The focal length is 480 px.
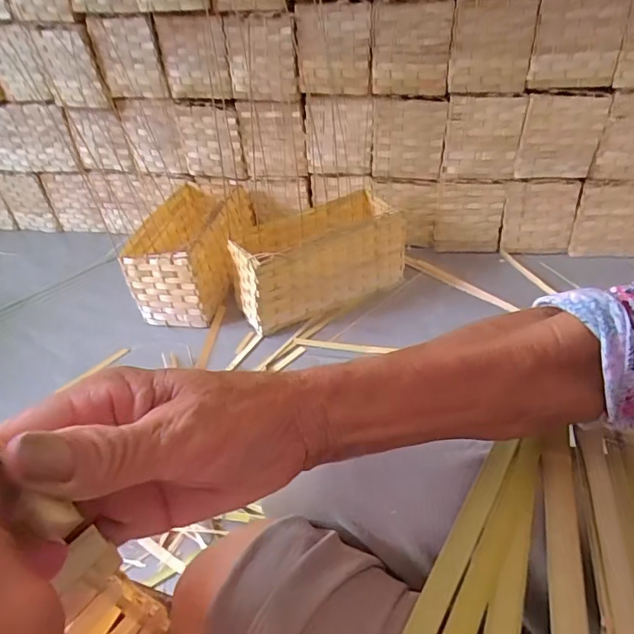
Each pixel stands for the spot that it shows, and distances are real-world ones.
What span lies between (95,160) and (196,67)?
47.5 cm

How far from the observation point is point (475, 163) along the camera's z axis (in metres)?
1.238

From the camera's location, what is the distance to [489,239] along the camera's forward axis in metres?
1.347

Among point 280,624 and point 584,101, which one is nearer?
point 280,624

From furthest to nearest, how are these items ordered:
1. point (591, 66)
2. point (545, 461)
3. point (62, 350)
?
point (62, 350), point (591, 66), point (545, 461)

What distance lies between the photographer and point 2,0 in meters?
1.380

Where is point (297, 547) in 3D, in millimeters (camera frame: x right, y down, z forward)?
(-10, 124, 260)

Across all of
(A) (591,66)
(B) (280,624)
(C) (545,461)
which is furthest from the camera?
(A) (591,66)

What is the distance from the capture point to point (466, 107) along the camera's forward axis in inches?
45.69

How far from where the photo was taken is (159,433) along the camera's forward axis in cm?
17.6

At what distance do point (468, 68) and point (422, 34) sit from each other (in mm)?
131

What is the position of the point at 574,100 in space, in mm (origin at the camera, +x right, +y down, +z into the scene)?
(596, -500, 1090)

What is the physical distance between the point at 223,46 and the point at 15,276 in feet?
3.406

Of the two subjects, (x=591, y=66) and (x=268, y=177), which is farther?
(x=268, y=177)

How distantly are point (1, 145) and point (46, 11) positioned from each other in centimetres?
49.3

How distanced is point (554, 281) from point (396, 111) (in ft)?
2.063

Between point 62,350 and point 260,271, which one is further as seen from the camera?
point 62,350

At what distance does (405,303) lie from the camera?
3.960 feet

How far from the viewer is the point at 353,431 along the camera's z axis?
0.232 meters

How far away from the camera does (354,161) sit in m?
1.330

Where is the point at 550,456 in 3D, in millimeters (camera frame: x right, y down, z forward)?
(154, 92, 312)

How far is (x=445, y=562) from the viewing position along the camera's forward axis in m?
0.255

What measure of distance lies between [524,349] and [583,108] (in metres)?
1.097
